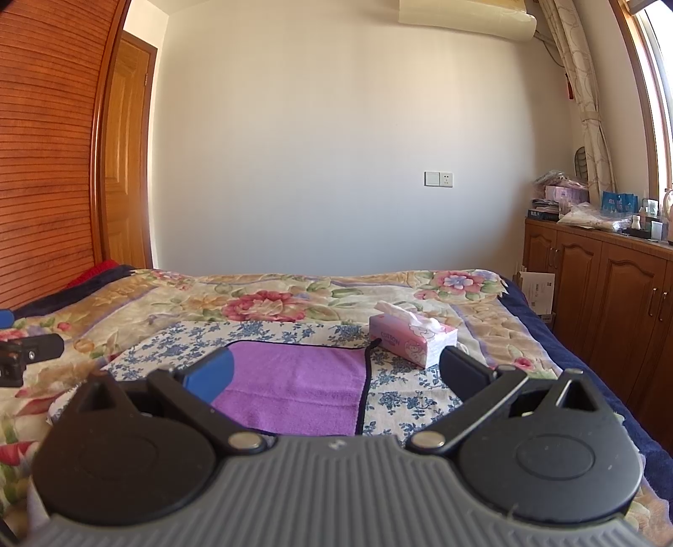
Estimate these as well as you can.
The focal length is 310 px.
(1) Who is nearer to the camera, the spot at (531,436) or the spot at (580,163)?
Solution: spot at (531,436)
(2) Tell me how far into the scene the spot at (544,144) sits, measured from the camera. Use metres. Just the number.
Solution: 1.5
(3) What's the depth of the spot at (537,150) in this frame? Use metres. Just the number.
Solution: 1.6
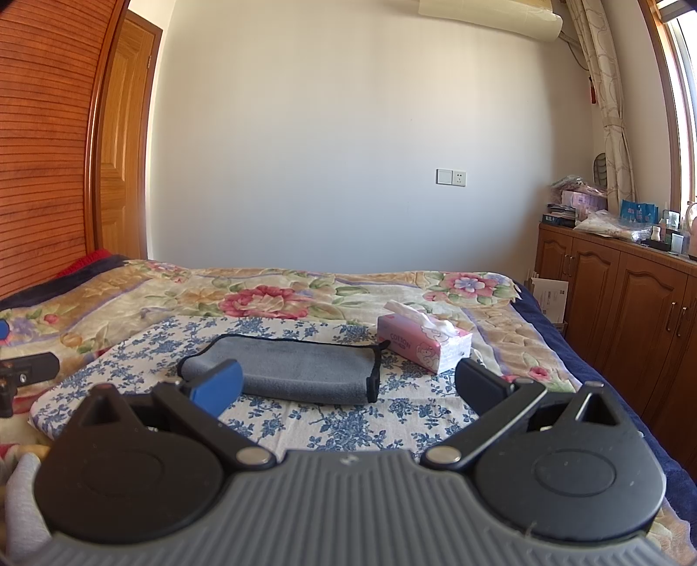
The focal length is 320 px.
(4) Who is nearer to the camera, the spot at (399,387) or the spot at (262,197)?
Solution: spot at (399,387)
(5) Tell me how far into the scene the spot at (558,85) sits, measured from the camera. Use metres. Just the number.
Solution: 1.4
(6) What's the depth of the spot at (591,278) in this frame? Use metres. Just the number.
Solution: 1.2
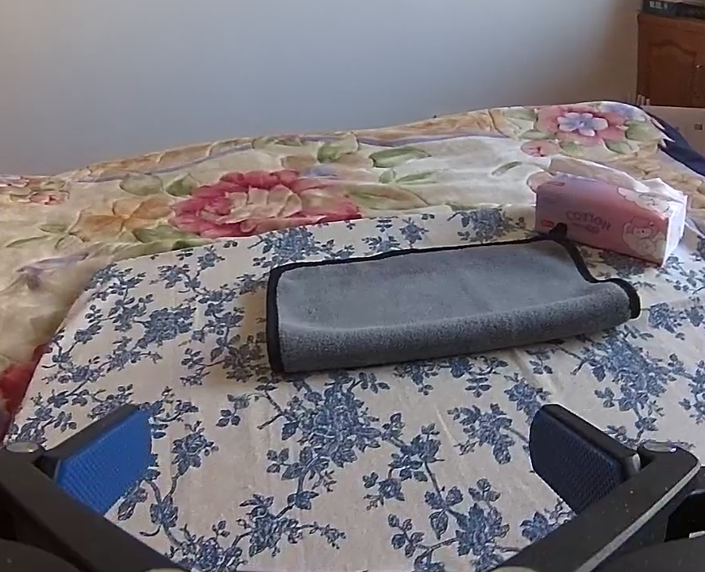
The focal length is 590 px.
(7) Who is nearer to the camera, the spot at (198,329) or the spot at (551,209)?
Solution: spot at (198,329)
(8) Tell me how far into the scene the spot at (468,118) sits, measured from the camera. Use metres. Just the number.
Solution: 1.1
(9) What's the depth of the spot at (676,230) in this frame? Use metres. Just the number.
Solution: 0.6
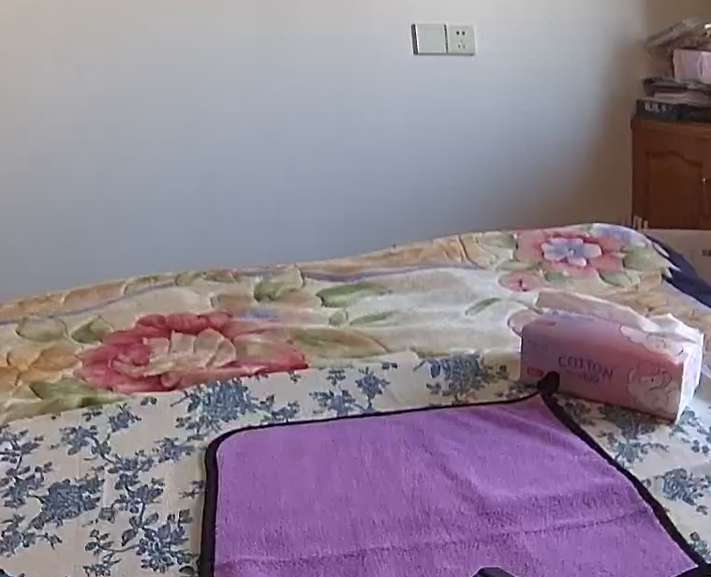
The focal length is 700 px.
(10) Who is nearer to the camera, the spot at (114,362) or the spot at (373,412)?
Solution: spot at (373,412)
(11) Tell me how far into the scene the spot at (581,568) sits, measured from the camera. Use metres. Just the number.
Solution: 0.4
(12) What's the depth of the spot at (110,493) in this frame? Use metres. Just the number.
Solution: 0.5
